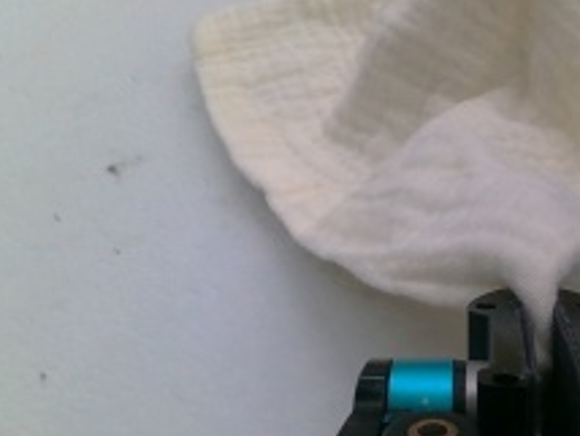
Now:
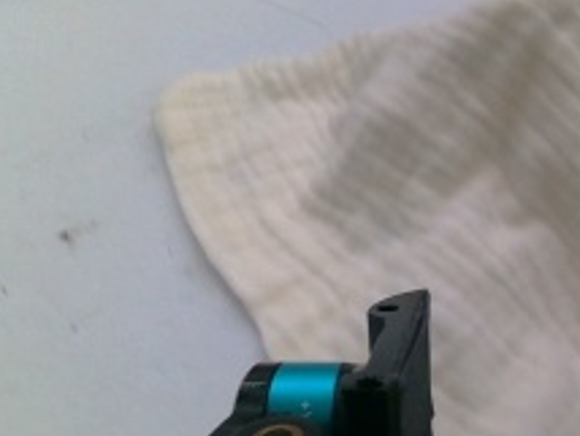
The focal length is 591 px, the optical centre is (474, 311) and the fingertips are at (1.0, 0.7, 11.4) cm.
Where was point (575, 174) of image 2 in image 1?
[577, 77]
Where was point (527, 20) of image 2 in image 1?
out of view
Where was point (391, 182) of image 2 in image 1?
[410, 100]
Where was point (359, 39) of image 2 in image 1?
out of view
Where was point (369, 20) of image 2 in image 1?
out of view
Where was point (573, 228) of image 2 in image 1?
out of view
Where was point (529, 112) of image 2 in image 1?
[534, 17]
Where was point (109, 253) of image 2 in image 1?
[153, 185]
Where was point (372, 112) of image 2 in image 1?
[385, 30]
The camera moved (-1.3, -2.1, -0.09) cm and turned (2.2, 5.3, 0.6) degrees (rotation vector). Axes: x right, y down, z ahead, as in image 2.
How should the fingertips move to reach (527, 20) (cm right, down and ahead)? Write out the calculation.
Same point in image 1: out of view, so can't triangulate
Depth ~ 19.5 cm
Right of the camera = (x - centre x) * depth / focal length = (527 - 474) * 19.5 / 591 = 1.7 cm
Down from the camera = (y - centre y) * depth / focal length = (20 - 311) * 19.5 / 591 = -9.6 cm
Offset = (right, down, depth) - fingertips = (1.7, -9.6, 19.5) - (1.0, 0.7, 11.4) = (0.7, -10.3, 8.1) cm
Would closing now pinch that exact spot? no
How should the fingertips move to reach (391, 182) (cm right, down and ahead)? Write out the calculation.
Same point in image 1: (410, 100)
Lens distortion: small
Without the rotation = (410, 100) rotated by (-2.2, -5.3, -0.6) degrees = (353, 123)
Disparity in y = 123 - 182 = -59 px
Pixels from centre = 123 - 311 = -188 px
Depth = (focal length * move down - pixels from centre * move ahead) / disparity = (591 * (-2.1) - (-188) * (-0.09)) / (-59) = (-1241.1 - 16.92) / (-59) = -1258.02 / (-59) = 21.3 cm
Right of the camera = (x - centre x) * depth / focal length = (391 - 474) * 21.3 / 591 = -3.0 cm
Down from the camera = (y - centre y) * depth / focal length = (182 - 311) * 21.3 / 591 = -4.6 cm
Offset = (right, down, depth) - fingertips = (-3.0, -4.6, 21.3) - (1.0, 0.7, 11.4) = (-4.0, -5.3, 9.9) cm
Would closing now pinch that exact spot? no
